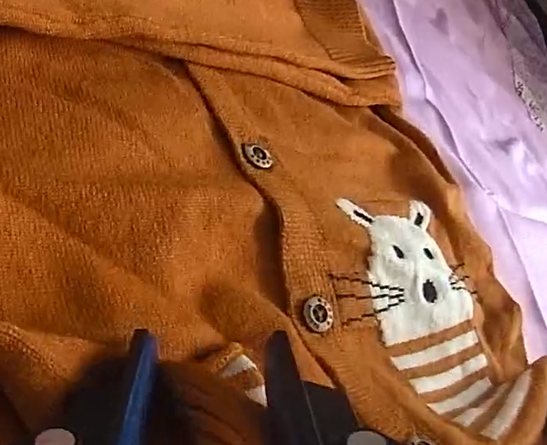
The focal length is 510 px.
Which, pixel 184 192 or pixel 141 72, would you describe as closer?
pixel 184 192

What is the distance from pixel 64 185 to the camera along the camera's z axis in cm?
13.5

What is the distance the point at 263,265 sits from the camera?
0.547 feet

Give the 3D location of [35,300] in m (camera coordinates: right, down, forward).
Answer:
(-0.059, 0.020, 0.116)

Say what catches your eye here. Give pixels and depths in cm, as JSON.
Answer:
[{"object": "wooden-looking buttons", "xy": [254, 156], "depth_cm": 18.8}, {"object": "white cat motif", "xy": [410, 298], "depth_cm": 20.1}]

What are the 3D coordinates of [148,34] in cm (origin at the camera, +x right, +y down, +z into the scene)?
(-4.6, -7.1, 17.8)

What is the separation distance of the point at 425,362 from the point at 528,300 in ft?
0.458

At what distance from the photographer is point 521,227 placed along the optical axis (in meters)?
0.348

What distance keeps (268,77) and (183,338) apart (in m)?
0.139

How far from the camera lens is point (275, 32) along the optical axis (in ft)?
0.832

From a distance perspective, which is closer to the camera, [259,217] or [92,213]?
[92,213]

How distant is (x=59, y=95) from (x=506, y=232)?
284mm

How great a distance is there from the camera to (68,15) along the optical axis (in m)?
0.157

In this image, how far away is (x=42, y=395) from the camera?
93mm

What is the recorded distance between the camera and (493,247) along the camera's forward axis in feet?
0.967

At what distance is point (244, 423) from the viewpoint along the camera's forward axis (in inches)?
4.26

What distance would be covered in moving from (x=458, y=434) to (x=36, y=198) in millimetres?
162

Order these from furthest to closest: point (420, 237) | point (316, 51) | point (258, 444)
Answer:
point (316, 51) > point (420, 237) > point (258, 444)
